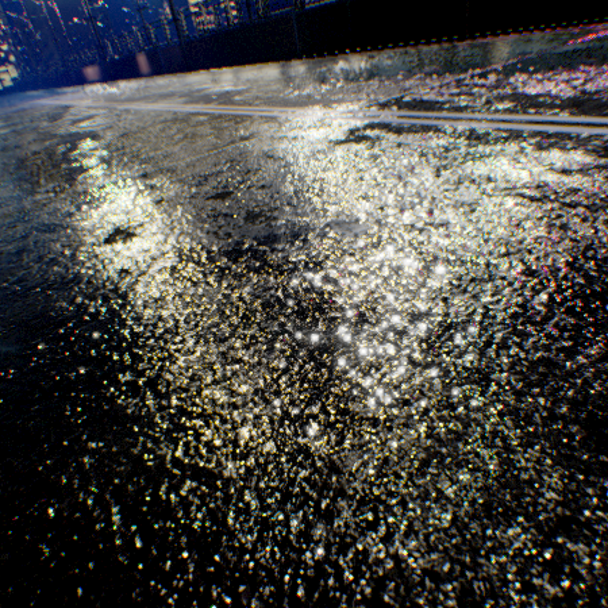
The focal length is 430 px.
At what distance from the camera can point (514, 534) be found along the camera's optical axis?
0.75 metres

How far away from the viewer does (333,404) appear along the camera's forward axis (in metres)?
1.09

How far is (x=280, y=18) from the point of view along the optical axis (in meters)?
15.8

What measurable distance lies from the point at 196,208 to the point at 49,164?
11.8 feet

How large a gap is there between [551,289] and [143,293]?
4.95 feet

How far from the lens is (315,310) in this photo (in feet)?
4.88

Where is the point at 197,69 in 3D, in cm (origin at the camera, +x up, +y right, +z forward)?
(1179, -539, 2262)

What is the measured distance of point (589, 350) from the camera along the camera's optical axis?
112 cm

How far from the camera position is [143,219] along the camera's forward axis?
2.70 metres

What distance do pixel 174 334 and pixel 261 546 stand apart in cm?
87

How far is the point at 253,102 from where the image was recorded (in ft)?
23.5

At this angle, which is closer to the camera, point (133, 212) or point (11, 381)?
point (11, 381)

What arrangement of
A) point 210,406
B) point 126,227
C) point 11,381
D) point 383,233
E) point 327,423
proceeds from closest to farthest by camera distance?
point 327,423
point 210,406
point 11,381
point 383,233
point 126,227

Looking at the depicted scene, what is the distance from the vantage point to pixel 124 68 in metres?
31.9

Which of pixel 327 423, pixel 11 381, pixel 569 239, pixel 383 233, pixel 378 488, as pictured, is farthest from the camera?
pixel 383 233

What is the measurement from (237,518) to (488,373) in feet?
2.30

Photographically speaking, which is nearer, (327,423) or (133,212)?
(327,423)

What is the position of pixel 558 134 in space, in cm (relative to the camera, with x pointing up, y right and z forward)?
(105, 159, 282)

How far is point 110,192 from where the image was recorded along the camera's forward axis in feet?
11.3

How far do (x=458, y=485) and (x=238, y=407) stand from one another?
57cm

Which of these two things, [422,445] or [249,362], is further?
[249,362]

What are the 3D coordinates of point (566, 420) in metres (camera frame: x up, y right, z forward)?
(-0.26, 0.57, 0.94)

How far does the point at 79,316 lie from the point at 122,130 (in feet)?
20.1
